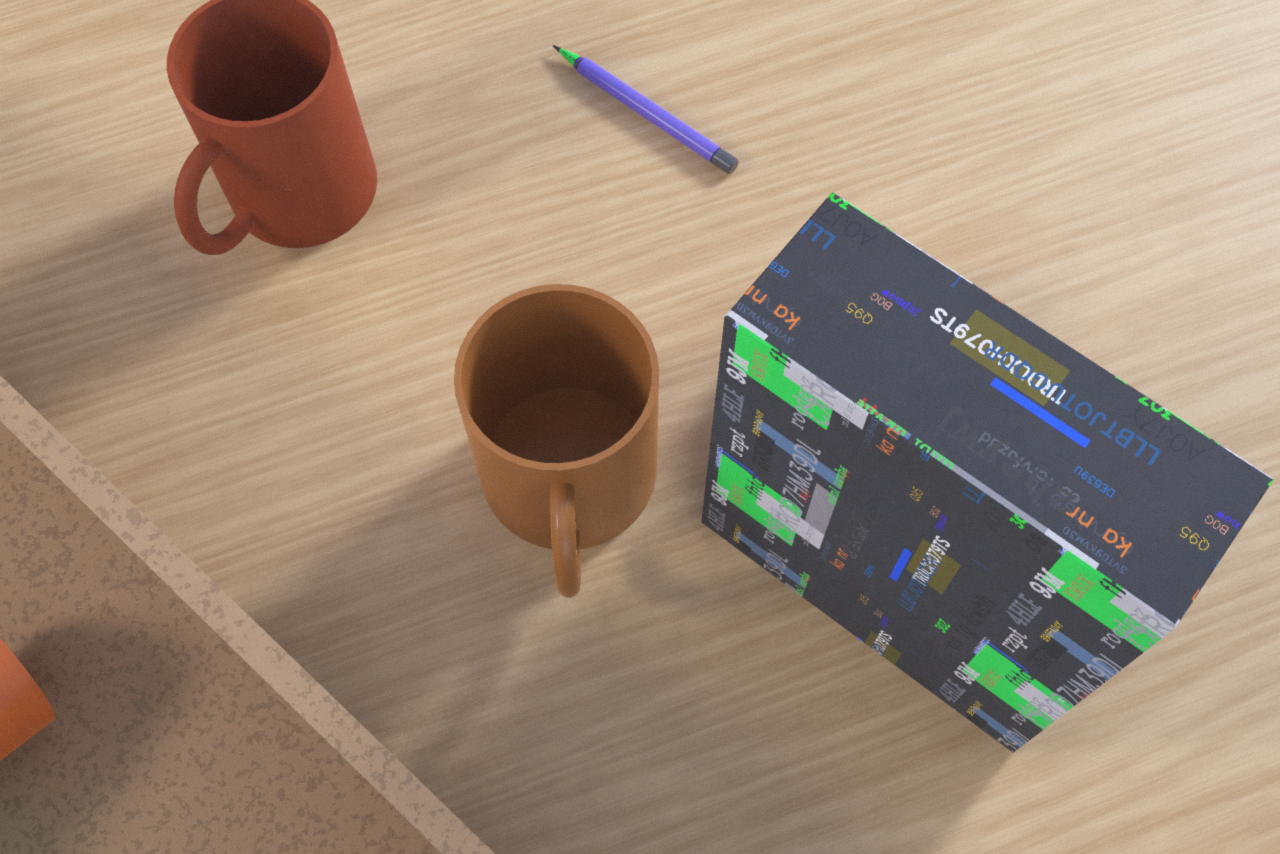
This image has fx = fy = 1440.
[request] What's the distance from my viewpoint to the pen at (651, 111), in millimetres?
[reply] around 748 millimetres
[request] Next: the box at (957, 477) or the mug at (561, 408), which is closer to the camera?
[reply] the box
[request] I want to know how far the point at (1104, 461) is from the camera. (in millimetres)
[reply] around 456 millimetres
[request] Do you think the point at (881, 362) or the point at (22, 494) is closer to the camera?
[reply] the point at (881, 362)
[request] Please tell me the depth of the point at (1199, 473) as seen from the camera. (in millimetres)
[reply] around 455 millimetres
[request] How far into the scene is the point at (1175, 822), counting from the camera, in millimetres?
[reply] around 616 millimetres
